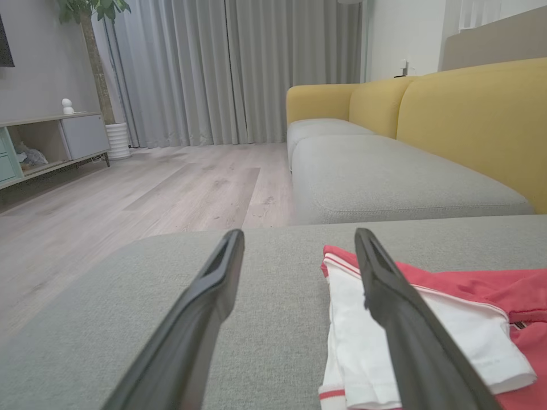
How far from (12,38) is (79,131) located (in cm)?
77.5

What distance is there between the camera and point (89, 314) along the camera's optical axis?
30.6cm

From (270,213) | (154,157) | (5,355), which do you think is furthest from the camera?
(154,157)

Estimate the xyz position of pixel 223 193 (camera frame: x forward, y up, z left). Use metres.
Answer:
(1.835, 0.074, 0.322)

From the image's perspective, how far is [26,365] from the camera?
0.25 meters

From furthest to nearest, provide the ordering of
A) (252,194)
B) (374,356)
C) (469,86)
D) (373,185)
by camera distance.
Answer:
(252,194) > (469,86) > (373,185) > (374,356)

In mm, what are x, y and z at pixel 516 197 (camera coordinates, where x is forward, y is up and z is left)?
(619, 21, -596)

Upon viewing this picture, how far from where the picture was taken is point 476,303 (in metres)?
0.21

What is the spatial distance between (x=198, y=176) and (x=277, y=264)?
6.620 ft

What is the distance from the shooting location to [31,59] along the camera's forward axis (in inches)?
90.70

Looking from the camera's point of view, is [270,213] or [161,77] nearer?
[270,213]

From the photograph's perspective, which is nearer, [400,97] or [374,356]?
[374,356]

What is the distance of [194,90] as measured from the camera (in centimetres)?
351.4

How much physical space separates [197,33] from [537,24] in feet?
10.71

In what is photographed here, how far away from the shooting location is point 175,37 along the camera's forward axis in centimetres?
332.4

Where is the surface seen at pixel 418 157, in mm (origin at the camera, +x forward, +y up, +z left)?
(912, 164, -494)

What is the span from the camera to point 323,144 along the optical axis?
1.25 m

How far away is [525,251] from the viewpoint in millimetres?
317

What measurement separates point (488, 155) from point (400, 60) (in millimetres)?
1707

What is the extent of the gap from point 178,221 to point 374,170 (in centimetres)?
104.0

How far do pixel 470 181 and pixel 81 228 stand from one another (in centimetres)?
167.3

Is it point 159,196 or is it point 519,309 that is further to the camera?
point 159,196

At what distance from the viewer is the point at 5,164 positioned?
1736 mm
